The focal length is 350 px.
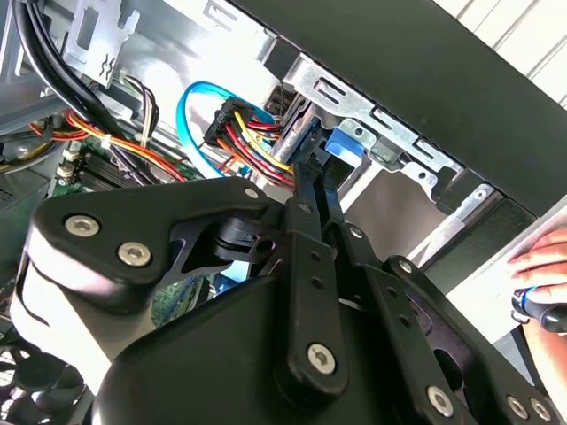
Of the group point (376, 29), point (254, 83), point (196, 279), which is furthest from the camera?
point (196, 279)

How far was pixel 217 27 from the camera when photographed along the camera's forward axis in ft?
0.40

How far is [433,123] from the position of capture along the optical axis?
131 millimetres

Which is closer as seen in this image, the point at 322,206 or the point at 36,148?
the point at 322,206

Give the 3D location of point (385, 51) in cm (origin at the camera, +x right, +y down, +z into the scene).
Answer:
(3.6, -5.5, 12.0)

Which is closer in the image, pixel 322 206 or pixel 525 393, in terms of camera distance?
pixel 525 393

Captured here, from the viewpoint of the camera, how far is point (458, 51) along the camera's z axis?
118 mm

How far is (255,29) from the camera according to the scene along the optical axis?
0.12 metres

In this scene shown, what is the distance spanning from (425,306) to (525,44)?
278 mm

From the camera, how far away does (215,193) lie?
0.10 metres

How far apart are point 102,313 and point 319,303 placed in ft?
0.15

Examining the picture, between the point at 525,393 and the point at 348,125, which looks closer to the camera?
the point at 525,393

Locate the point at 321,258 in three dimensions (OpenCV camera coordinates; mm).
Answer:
(10, 13, 94)

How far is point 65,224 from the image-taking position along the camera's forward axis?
0.07 metres

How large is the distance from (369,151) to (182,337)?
117mm

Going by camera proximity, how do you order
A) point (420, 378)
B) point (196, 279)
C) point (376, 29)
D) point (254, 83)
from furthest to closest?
point (196, 279) > point (254, 83) > point (376, 29) > point (420, 378)

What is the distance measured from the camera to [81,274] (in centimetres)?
6.7

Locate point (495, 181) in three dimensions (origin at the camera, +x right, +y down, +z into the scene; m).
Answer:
(0.086, -0.012, 0.140)

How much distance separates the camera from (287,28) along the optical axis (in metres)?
0.12

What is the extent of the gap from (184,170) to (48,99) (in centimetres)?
11.6

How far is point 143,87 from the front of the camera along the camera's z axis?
25.7 cm

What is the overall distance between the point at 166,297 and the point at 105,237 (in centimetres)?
35.7
